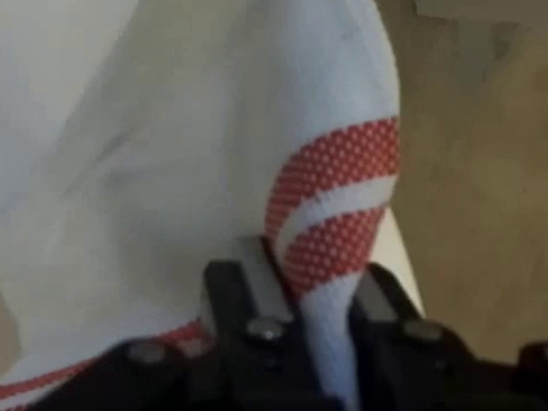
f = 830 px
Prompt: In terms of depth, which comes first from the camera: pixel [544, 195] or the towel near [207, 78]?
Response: The towel near [207, 78]

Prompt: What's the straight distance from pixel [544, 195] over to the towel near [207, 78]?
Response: Around 61.3 in

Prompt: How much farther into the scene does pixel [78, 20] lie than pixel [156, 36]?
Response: Around 2.6 in

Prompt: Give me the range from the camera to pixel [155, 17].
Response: Around 7.4 in

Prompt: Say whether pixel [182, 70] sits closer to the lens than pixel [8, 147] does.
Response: Yes

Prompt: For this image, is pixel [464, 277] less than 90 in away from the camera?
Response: Yes

